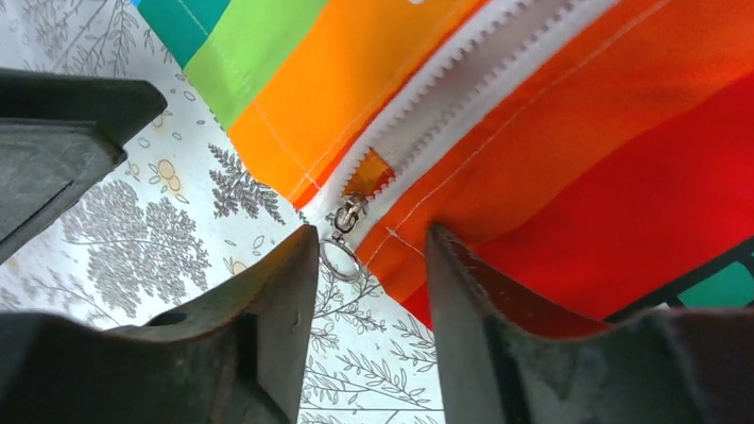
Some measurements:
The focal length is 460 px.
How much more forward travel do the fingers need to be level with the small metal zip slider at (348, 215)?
1.1 centimeters.
